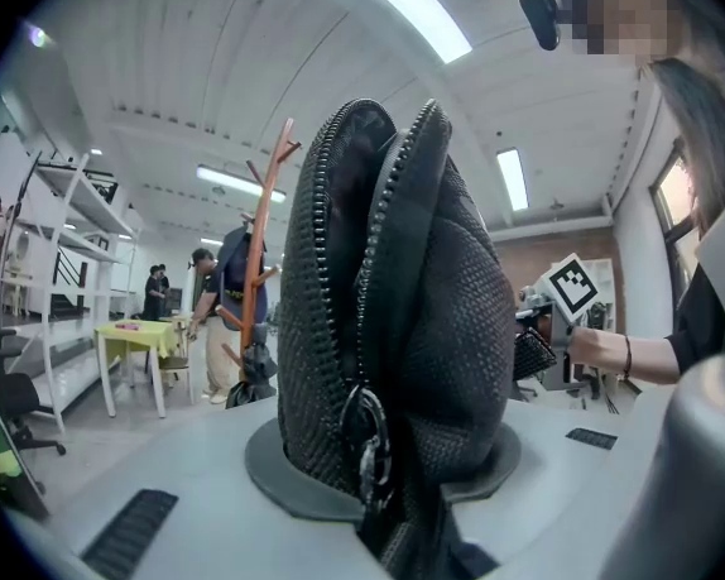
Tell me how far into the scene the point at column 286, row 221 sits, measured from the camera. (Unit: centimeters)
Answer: Somewhere near 417.9 cm.
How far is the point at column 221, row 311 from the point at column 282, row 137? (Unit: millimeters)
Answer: Around 593 mm.
